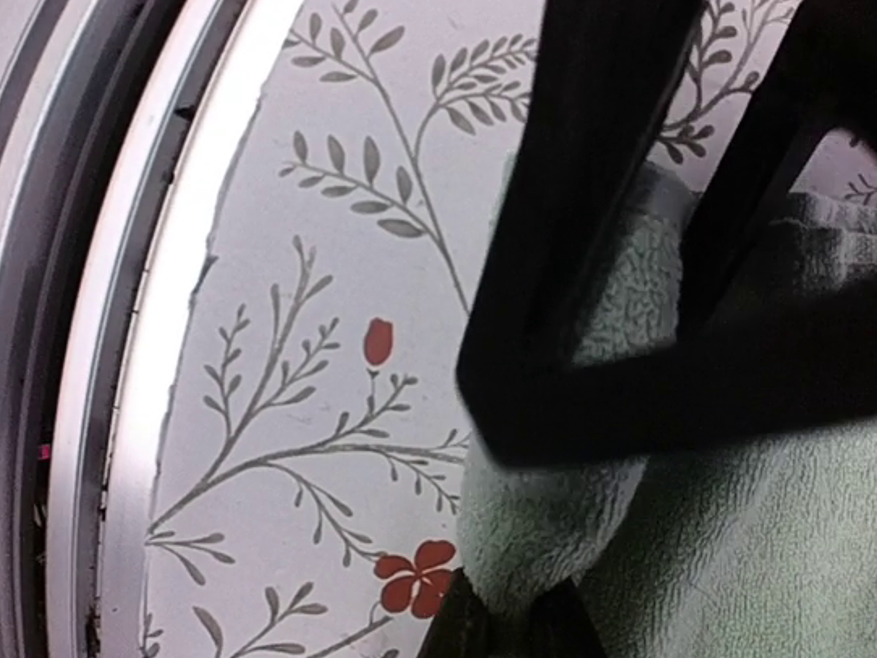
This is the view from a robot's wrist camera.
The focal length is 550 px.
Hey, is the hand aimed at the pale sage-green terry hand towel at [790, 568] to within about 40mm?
nope

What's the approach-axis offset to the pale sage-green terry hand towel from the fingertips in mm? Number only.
11

